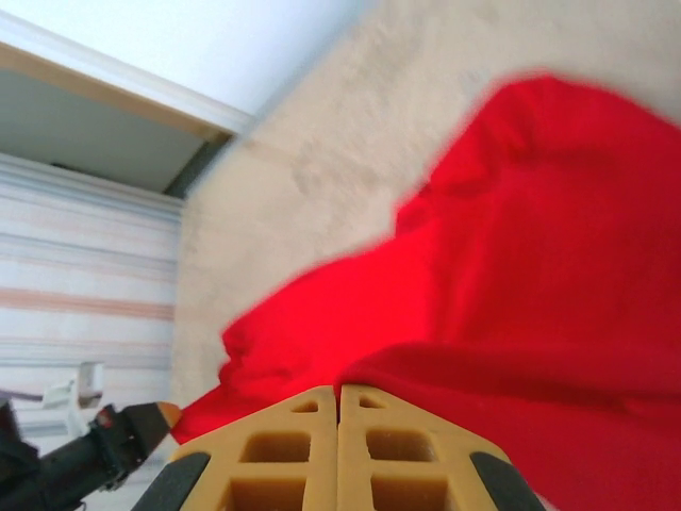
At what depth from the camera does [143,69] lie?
713mm

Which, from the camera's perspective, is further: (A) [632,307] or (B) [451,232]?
(B) [451,232]

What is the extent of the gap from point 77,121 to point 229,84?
2787 mm

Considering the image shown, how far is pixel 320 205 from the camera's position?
20.30 inches

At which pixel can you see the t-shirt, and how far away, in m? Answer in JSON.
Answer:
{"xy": [532, 235], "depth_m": 0.266}

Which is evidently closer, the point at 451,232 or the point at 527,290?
the point at 527,290

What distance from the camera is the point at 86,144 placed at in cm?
315.8

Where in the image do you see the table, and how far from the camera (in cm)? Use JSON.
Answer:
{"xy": [351, 160], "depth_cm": 48.3}

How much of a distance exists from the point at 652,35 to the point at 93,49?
2.431ft

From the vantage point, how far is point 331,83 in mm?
550

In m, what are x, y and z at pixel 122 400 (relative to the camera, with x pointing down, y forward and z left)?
(0.288, 0.810, 0.419)

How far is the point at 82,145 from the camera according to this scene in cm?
316.7

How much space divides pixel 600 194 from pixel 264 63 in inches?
24.24

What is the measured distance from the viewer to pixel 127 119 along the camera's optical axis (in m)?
2.972

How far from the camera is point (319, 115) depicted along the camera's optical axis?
557 mm

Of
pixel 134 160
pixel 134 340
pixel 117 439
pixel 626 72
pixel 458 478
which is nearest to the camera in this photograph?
pixel 458 478

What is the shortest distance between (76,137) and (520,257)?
3.594 metres

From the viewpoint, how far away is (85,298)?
2.704 ft

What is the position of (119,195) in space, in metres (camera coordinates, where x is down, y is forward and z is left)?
(-0.126, 0.910, 0.477)
